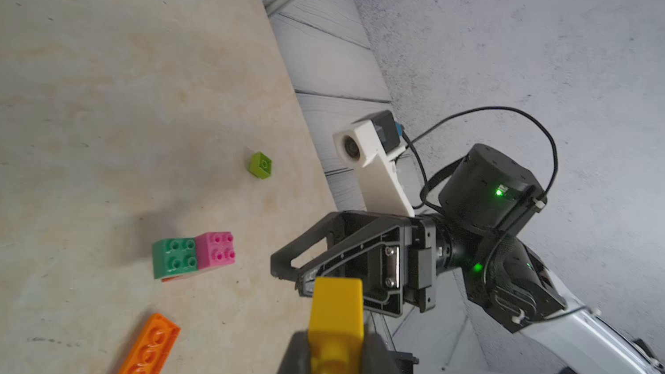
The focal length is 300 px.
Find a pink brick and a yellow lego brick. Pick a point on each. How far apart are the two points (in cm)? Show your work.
Pink brick: at (215, 244), depth ~ 29.2 cm
Yellow lego brick: at (336, 323), depth ~ 7.7 cm
Offset across the image ~ 11.6 cm
Depth offset = 29.2 - 7.7 = 21.5 cm
Straight-line distance = sqrt(offset across the image**2 + depth offset**2) = sqrt(11.6**2 + 21.5**2) = 24.4 cm
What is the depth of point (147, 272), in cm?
30.6
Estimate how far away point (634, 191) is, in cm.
57.8
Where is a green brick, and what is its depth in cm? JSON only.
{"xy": [174, 253], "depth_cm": 27.6}
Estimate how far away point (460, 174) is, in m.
0.255
